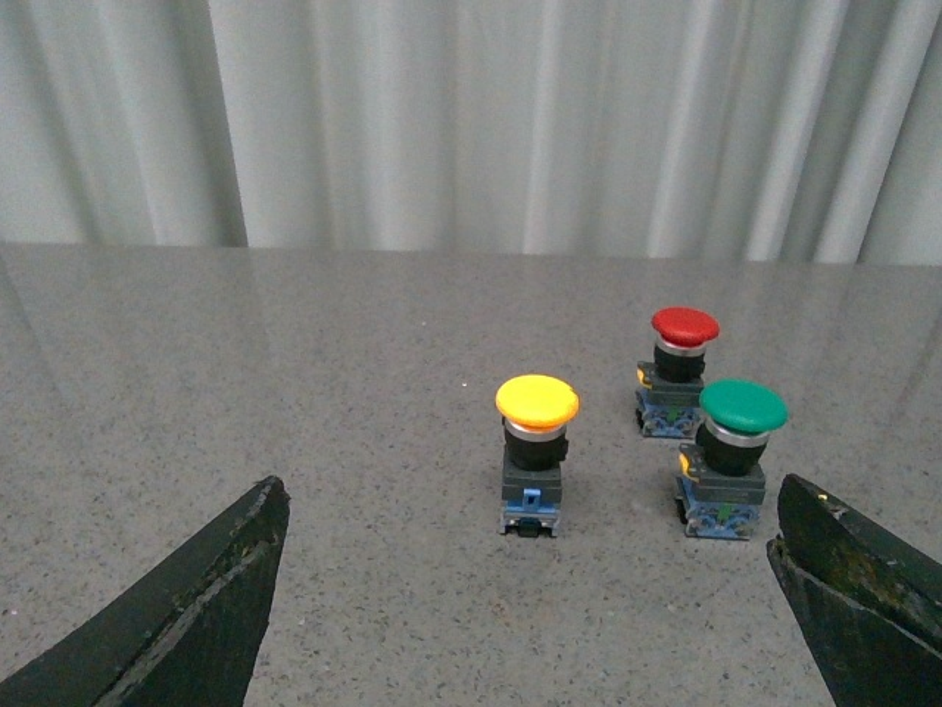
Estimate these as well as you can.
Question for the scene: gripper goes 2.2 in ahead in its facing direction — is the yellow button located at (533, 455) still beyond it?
yes

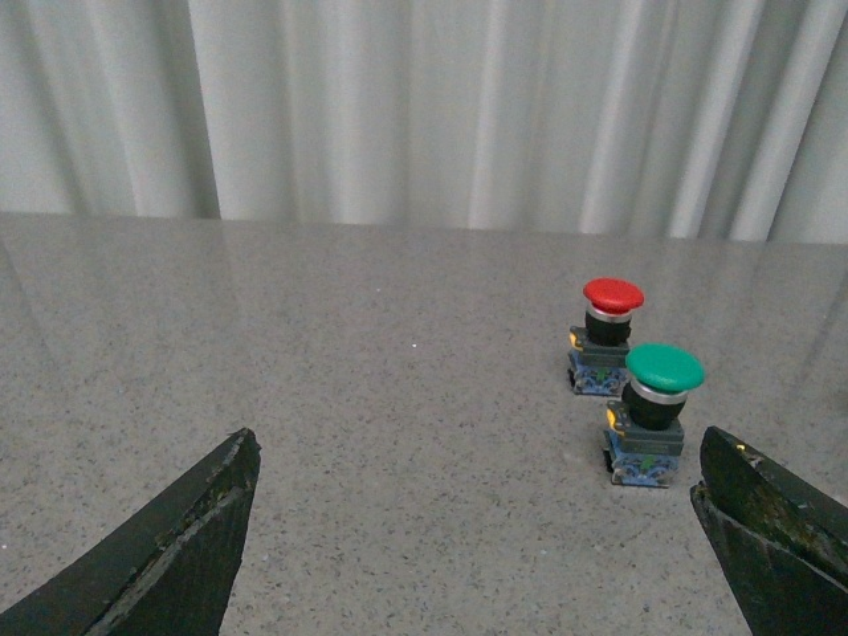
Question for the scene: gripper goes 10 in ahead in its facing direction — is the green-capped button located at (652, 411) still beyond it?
no

